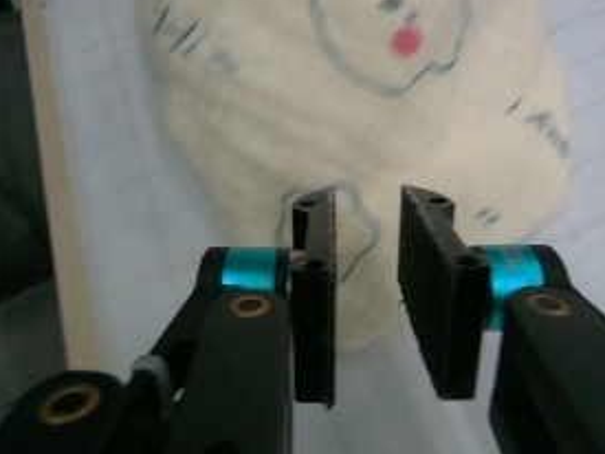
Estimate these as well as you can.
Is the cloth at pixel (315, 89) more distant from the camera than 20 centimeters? no
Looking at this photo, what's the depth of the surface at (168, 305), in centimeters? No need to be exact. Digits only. 15
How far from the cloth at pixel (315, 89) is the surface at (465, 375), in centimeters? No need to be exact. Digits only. 9
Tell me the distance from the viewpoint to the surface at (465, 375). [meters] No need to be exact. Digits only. 0.08
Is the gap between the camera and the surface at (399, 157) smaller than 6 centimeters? no
